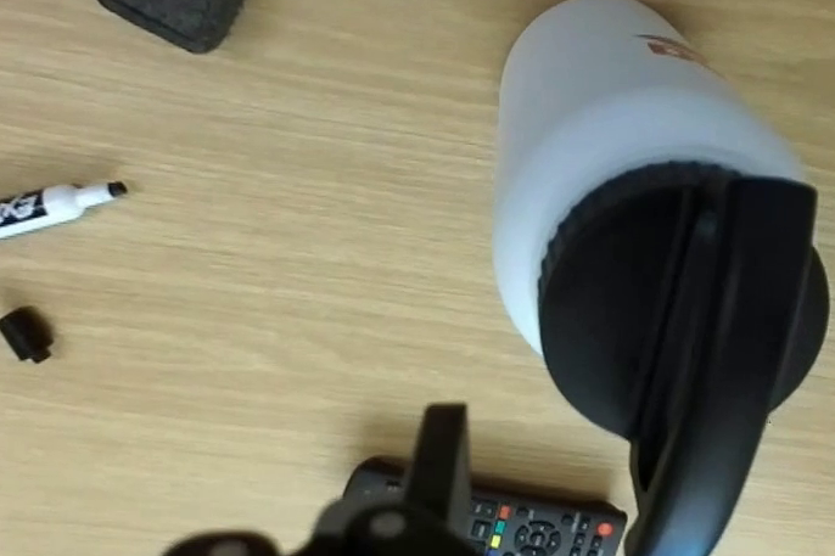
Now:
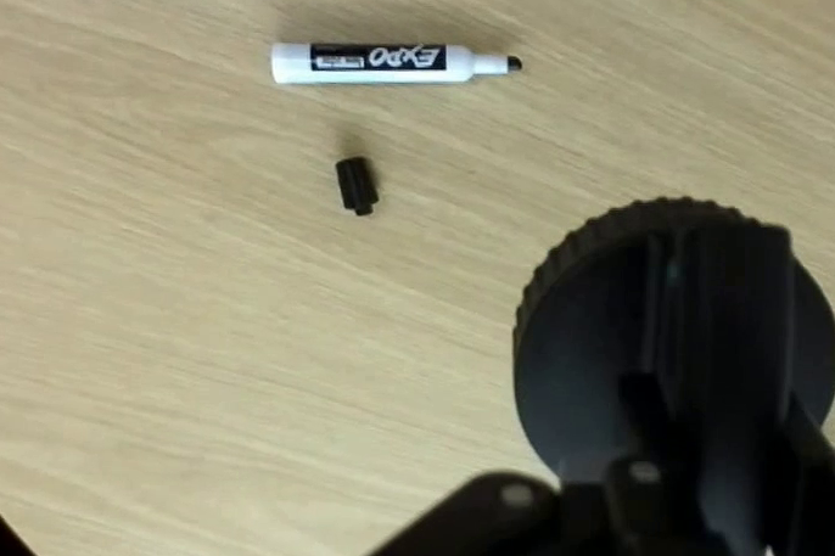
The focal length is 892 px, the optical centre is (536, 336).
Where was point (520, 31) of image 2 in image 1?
[118, 153]
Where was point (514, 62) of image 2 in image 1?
[116, 187]
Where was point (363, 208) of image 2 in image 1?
[39, 355]
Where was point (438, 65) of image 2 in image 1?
[38, 211]
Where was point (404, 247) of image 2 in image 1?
[105, 377]
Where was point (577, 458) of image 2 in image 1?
moved
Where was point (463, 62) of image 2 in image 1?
[63, 202]
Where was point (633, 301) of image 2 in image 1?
moved
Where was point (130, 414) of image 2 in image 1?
out of view
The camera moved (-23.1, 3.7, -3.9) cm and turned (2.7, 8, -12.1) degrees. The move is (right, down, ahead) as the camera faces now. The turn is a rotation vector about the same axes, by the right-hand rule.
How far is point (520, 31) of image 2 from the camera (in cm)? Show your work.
Match in image 1: (118, 153)
Lens distortion: small
Without the rotation = (118, 153) rotated by (-2.7, -8, 12.1) degrees = (9, 82)
Disparity in x = 9 - 520 = -511 px
Pixels from centre = 9 - 536 = -527 px
Depth = (focal length · move right - pixels from centre · move ahead) / disparity = (892 · (-23.1) - (-527) · (-3.9)) / (-511) = (-20605.2 - 2055.3) / (-511) = -22660.5 / (-511) = 44.3 cm
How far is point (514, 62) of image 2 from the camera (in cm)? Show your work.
Match in image 1: (116, 187)
Lens distortion: small
Without the rotation = (116, 187) rotated by (-2.7, -8, 12.1) degrees = (-2, 116)
Disparity in x = -2 - 514 = -516 px
Pixels from centre = -2 - 536 = -538 px
Depth = (focal length · move right - pixels from centre · move ahead) / disparity = (892 · (-23.1) - (-538) · (-3.9)) / (-516) = (-20605.2 - 2098.2) / (-516) = -22703.4 / (-516) = 44.0 cm
